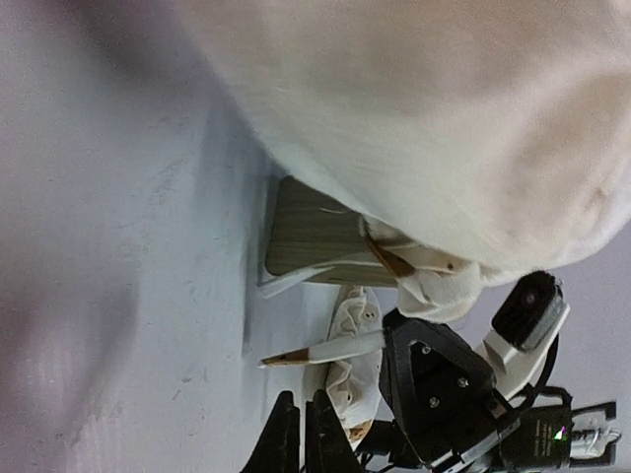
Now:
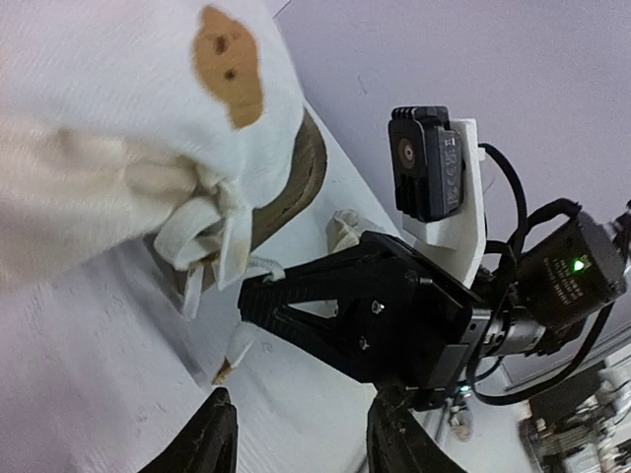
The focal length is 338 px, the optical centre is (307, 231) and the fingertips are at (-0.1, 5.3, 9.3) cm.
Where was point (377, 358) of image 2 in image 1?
[434, 419]
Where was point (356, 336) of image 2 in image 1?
[427, 395]
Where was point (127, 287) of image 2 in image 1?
[241, 227]
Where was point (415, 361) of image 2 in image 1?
[460, 433]
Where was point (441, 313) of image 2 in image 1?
[488, 411]
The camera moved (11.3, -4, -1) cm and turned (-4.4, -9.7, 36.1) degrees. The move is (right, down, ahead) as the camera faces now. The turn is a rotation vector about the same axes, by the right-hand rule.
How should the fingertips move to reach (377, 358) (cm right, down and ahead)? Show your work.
In image 1: (434, 419)
Lens distortion: too large to triangulate
Estimated depth ≈ 16.1 cm
Right of the camera ≈ 3.5 cm
Down from the camera ≈ 6.4 cm
Offset = (right, down, depth) − fingertips = (3.5, 6.4, 16.1) − (-0.1, 5.3, 9.3) = (3.6, 1.1, 6.8) cm
Between the fingers? no
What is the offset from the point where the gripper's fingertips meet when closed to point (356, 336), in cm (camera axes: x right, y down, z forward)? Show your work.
In image 1: (427, 395)
Lens distortion: too large to triangulate
Estimated depth ≈ 16.5 cm
Right of the camera ≈ 2.5 cm
Down from the camera ≈ 5.3 cm
Offset = (right, down, depth) − fingertips = (2.5, 5.3, 16.5) − (-0.1, 5.3, 9.3) = (2.6, 0.0, 7.2) cm
Between the fingers? no
